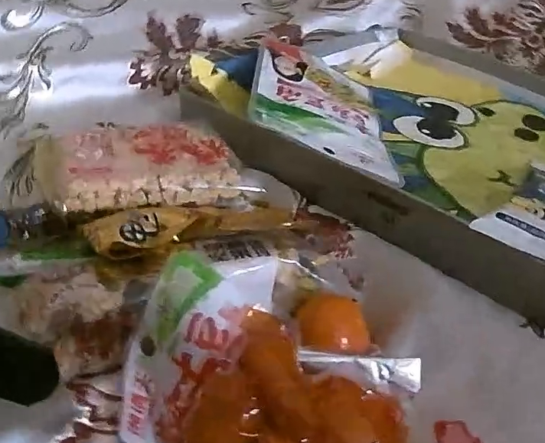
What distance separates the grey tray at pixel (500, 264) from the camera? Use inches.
Approx. 9.2 inches.
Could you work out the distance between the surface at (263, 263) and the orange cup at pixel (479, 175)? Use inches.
I don't see an orange cup.
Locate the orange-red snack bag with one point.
(287, 418)
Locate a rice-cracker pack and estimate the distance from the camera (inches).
(140, 164), 11.1 inches
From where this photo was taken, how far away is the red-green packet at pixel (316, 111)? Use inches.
Approx. 13.6 inches.
